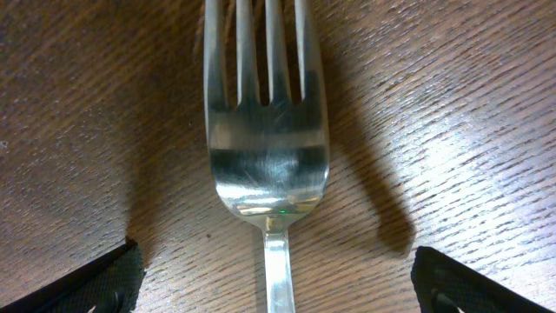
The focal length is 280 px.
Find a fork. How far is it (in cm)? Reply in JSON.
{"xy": [267, 139], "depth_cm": 6.6}
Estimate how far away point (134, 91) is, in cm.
7.1
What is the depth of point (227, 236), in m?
0.09
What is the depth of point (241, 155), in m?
0.07
